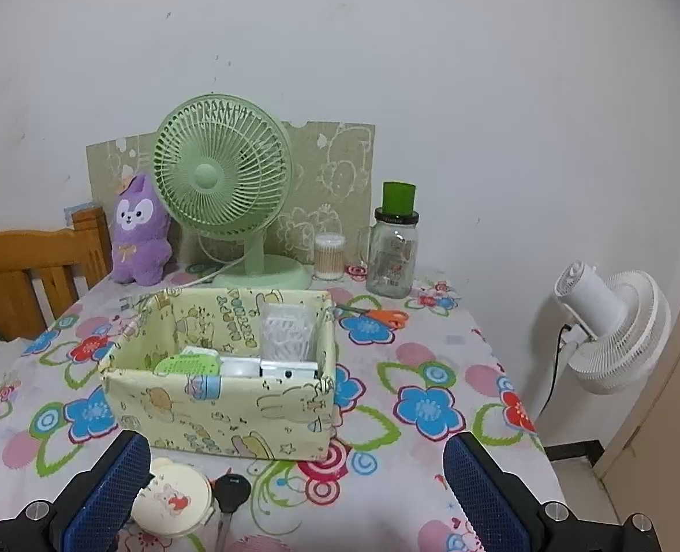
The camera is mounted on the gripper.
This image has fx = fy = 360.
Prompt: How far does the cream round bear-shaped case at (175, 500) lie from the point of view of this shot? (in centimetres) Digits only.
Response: 21.9

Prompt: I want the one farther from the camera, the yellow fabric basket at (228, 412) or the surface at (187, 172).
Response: surface at (187, 172)

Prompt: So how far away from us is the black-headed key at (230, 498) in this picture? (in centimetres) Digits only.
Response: 23.7

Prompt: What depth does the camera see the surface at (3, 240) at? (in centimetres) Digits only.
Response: 60.3

